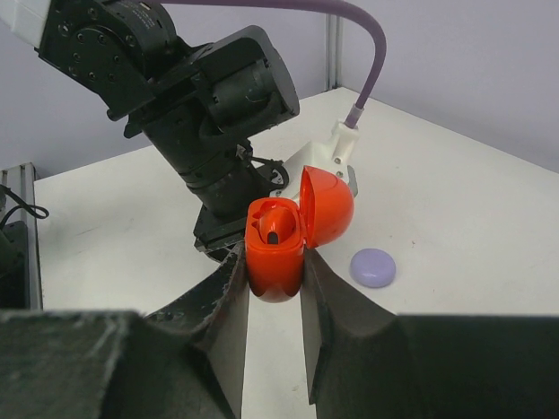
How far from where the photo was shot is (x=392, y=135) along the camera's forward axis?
0.66 m

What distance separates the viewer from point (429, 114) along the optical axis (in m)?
0.71

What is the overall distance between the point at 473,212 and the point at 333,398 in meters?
0.47

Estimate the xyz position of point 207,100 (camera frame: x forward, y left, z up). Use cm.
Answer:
(24.1, 5.0, 7.6)

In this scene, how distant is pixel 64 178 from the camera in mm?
612

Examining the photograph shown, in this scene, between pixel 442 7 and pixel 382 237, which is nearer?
pixel 382 237

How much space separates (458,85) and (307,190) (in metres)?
0.64

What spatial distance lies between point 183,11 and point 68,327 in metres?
0.78

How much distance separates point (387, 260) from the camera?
0.39m

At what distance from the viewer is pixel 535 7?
0.49 meters

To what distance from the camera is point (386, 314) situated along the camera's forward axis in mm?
77

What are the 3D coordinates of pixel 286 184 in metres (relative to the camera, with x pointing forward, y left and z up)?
(0.315, -0.006, 0.023)

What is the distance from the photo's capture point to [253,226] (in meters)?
0.13

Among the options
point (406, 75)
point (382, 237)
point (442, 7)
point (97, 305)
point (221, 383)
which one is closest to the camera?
point (221, 383)

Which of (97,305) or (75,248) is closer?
(97,305)

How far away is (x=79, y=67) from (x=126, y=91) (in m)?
0.03

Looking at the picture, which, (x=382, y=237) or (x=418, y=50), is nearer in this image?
(x=382, y=237)

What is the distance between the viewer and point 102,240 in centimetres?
47.5

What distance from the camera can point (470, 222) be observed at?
0.45 metres

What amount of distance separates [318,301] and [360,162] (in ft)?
1.72

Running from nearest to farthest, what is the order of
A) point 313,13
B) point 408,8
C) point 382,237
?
point 382,237 → point 408,8 → point 313,13

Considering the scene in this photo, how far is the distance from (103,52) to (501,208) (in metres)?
0.49

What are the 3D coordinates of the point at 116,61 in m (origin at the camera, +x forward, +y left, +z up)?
(0.226, 0.107, 0.097)
